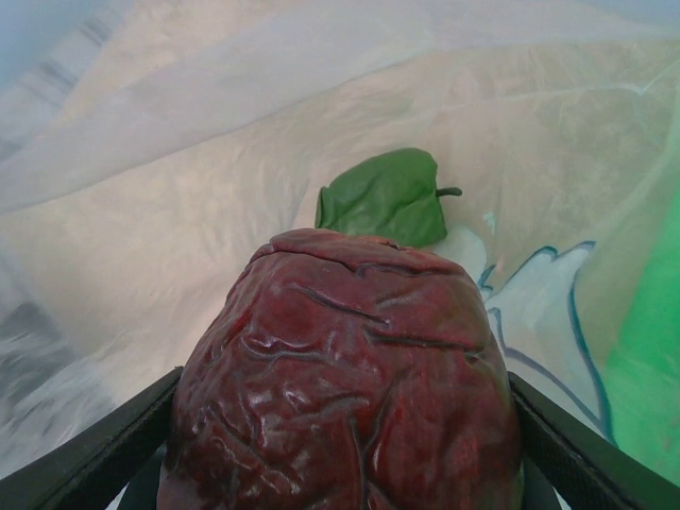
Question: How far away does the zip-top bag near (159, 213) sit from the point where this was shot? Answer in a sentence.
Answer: The camera sees the zip-top bag near (159, 213) at a depth of 14.9 in.

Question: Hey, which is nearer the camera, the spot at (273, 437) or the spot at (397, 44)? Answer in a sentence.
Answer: Of the spot at (397, 44) and the spot at (273, 437), the one nearer the lens is the spot at (273, 437).

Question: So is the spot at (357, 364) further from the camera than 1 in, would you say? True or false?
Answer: true

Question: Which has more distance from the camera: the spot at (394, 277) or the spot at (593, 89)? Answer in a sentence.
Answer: As for the spot at (593, 89) and the spot at (394, 277), the farther away is the spot at (593, 89).

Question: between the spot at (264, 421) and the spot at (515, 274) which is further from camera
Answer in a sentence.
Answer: In this photo, of the spot at (264, 421) and the spot at (515, 274), the more distant one is the spot at (515, 274).

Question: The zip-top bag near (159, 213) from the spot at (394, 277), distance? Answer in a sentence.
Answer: The straight-line distance between the zip-top bag near (159, 213) and the spot at (394, 277) is 13.5 in.

